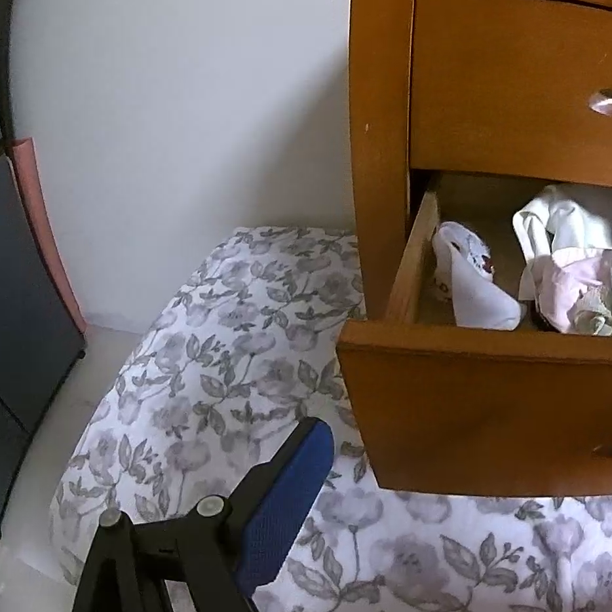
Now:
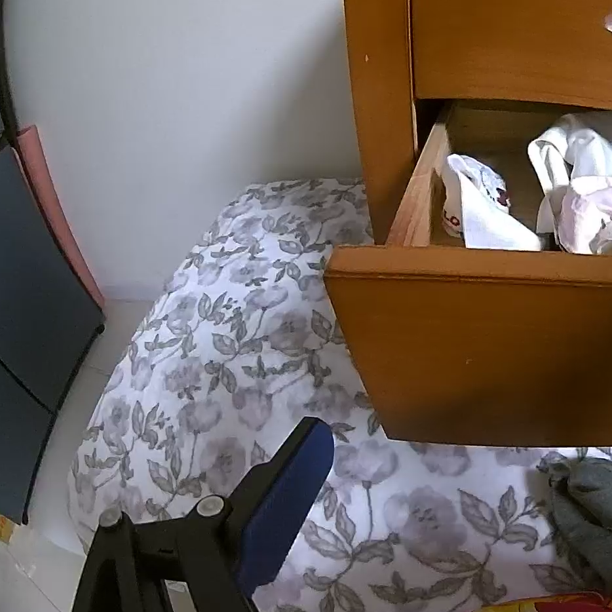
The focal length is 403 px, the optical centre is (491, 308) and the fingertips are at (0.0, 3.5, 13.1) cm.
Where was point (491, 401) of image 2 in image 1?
[476, 458]
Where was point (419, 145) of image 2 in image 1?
[411, 213]
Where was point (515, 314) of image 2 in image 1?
[500, 385]
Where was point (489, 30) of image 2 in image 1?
[482, 107]
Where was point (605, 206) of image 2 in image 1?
[583, 277]
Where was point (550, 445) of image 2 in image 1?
[528, 495]
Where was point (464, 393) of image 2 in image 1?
[452, 451]
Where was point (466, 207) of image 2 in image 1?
[455, 278]
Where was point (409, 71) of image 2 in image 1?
[405, 142]
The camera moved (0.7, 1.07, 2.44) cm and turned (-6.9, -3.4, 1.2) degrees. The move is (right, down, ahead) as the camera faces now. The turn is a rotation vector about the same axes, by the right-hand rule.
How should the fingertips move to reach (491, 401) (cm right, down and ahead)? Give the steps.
In image 1: (476, 458)
Lens distortion: small
Without the rotation = (476, 458) rotated by (6.9, 3.4, -1.2) degrees = (503, 405)
Shift in x = 503 - 491 = 12 px
Pixels from centre = 503 - 491 = 12 px
Depth = (focal length * move right - pixels from centre * move ahead) / shift = (403 * 0.7 - 12 * 2.44) / 12 = (282.1 - 29.28) / 12 = 252.82 / 12 = 21.1 cm
Right of the camera = (x - centre x) * depth / focal length = (491 - 491) * 21.1 / 403 = 0.0 cm
Down from the camera = (y - centre y) * depth / focal length = (401 - 308) * 21.1 / 403 = 4.9 cm
From the fingertips = (right, down, depth) - fingertips = (0.0, 4.9, 21.1) - (0.0, 3.5, 13.1) = (0.0, 1.4, 8.0) cm
Would closing now pinch that exact spot? no
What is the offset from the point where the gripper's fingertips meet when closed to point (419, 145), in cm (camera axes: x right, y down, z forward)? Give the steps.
In image 1: (411, 213)
Lens distortion: too large to triangulate
Estimated depth: about 30.6 cm
Right of the camera: about -5.9 cm
Down from the camera: about -13.3 cm
From the fingertips = (right, down, depth) - fingertips = (-5.9, -13.3, 30.6) - (0.0, 3.5, 13.1) = (-5.9, -16.8, 17.5) cm
Would closing now pinch that exact spot? no
